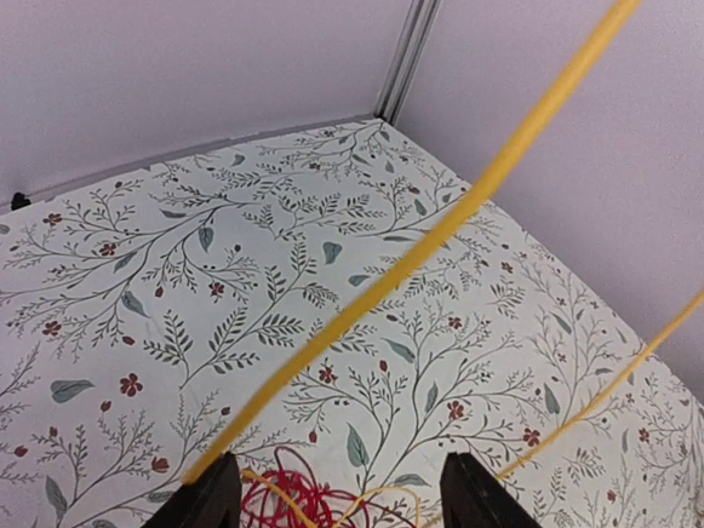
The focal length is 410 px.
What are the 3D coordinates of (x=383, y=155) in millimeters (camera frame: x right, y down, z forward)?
(43, -148, 550)

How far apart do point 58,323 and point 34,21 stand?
10.32 inches

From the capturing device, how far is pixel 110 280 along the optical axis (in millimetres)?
296

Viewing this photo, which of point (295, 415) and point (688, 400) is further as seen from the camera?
point (688, 400)

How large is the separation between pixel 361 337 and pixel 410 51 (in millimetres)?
484

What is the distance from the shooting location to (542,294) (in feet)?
1.449

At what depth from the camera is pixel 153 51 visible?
0.349 metres

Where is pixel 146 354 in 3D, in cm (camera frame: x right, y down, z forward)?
(-14.7, 6.5, 26.5)

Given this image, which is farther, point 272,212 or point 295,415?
point 272,212

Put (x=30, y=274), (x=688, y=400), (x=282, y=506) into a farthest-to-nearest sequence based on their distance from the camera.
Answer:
(x=688, y=400), (x=30, y=274), (x=282, y=506)

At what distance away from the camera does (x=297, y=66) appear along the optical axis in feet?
1.636

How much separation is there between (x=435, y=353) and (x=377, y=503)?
0.141 meters

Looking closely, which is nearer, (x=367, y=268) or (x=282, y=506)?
(x=282, y=506)

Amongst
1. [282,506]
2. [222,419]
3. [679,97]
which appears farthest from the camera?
[679,97]

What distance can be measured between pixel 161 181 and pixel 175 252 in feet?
0.348

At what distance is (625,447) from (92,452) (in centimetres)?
45.3

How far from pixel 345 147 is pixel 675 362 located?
0.565 meters

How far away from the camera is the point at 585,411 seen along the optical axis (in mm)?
339

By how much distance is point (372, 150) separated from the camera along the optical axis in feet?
1.808

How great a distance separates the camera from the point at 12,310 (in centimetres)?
24.6

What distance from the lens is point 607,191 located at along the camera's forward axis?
47.4 centimetres

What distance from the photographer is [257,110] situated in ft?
1.667

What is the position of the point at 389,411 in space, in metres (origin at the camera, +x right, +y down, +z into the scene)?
(0.028, 0.109, 0.292)
